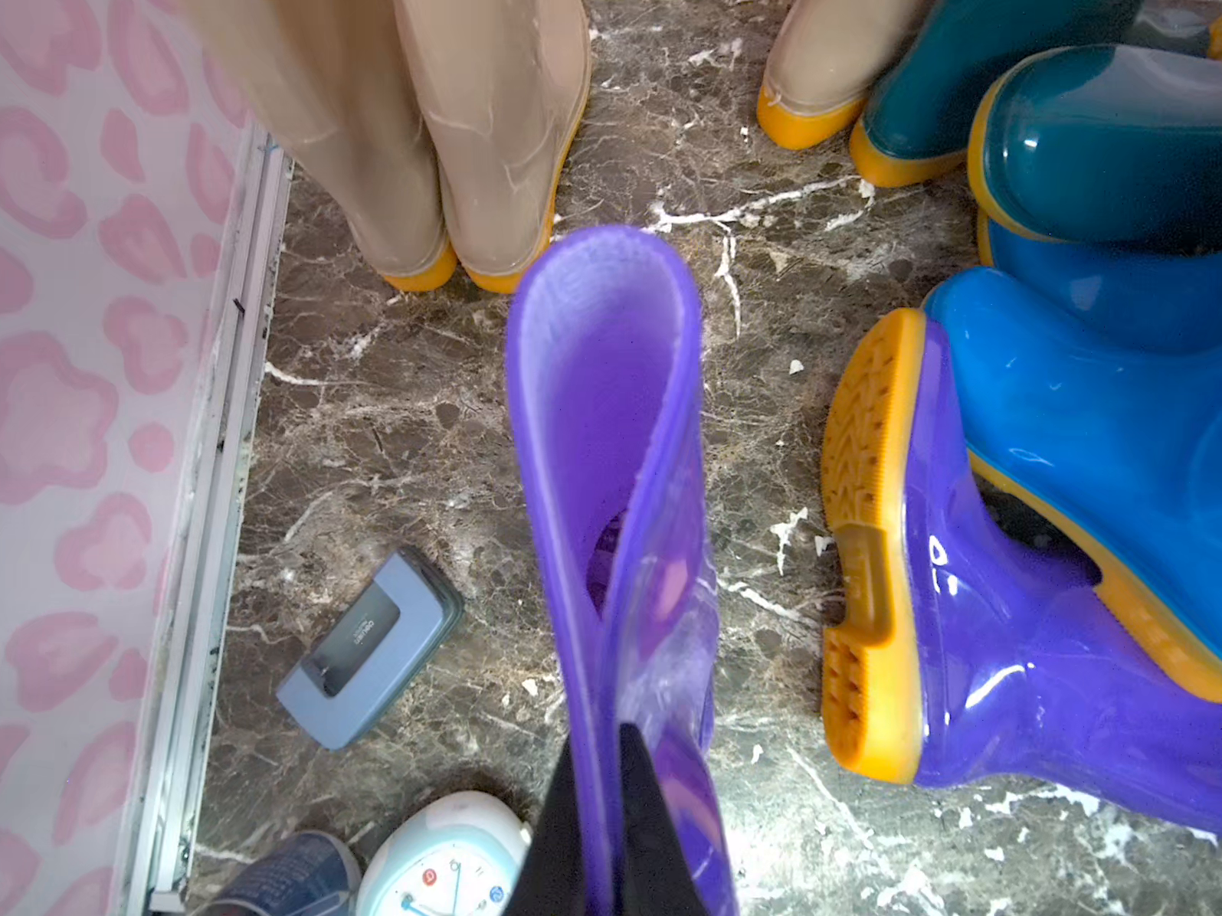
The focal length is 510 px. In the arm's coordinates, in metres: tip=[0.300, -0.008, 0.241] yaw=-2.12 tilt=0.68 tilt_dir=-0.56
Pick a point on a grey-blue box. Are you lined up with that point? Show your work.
Grey-blue box: pixel (367, 649)
Going straight down, the gripper lands at: (602, 749)
Error right in the image ~ -0.138 m
Error up in the image ~ -0.010 m (measured parallel to the ground, though from here the point appears above the landing spot)
Image right, in the arm's axes = (cos(yaw), sin(yaw)) = (cos(-2.12), sin(-2.12)) = (-0.522, -0.853)
Image up, in the arm's axes = (-sin(yaw), cos(yaw)) = (0.853, -0.522)
Move = error right * image right + error up * image up = -0.138 * (-0.522, -0.853) + (-0.010) * (0.853, -0.522) = (0.064, 0.123) m
New position = tip + move = (0.300, -0.008) + (0.064, 0.123) = (0.364, 0.115) m
Length of the move = sqrt(0.064**2 + 0.123**2) = 0.139 m
Lined up (within 0.02 m)? 0.139 >= 0.02, so no
